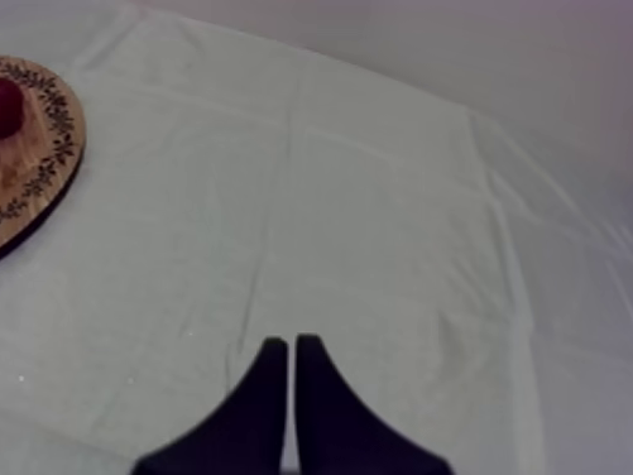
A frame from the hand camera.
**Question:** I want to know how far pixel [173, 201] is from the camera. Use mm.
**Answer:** About 363 mm.

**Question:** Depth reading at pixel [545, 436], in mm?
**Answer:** The depth is 295 mm.

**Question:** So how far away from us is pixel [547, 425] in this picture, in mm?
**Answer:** Approximately 303 mm.

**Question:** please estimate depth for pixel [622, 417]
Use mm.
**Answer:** Roughly 324 mm.

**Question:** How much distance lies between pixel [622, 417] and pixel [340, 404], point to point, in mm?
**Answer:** Somewhere around 368 mm.

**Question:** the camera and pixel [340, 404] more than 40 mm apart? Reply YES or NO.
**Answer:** YES.

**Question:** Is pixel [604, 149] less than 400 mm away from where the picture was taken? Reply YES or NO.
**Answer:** NO.

